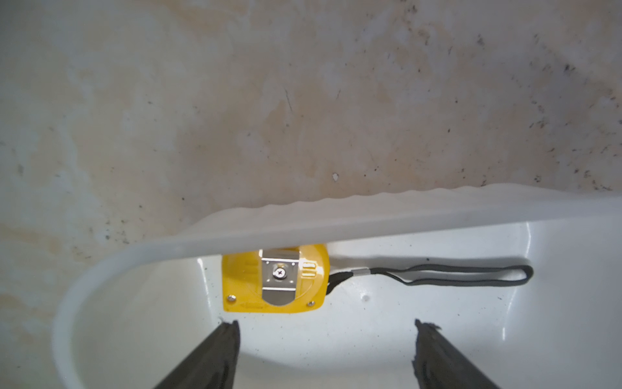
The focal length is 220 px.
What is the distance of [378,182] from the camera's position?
0.123 meters

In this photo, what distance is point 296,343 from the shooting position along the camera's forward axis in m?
0.156

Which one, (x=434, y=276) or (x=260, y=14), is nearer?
(x=260, y=14)

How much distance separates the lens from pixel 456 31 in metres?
0.103

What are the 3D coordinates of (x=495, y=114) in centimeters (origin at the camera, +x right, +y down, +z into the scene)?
(9.4, -4.6, 11.5)

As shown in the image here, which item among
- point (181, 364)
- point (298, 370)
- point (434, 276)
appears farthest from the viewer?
point (298, 370)

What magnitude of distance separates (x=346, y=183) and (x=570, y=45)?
4.96 inches

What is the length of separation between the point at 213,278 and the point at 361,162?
11.1 centimetres

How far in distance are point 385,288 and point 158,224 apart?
143mm

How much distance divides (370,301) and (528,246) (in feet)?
0.353

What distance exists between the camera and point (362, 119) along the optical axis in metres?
0.113

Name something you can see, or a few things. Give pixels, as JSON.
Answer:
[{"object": "storage box", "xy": [371, 218]}]

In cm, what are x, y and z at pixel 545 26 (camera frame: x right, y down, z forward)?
(10.8, -8.1, 10.4)

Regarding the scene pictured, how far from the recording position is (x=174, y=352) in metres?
0.119

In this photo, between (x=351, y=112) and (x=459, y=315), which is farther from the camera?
(x=459, y=315)

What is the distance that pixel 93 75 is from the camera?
0.100 m

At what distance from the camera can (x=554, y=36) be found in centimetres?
10.5

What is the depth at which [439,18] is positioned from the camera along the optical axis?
0.101 metres
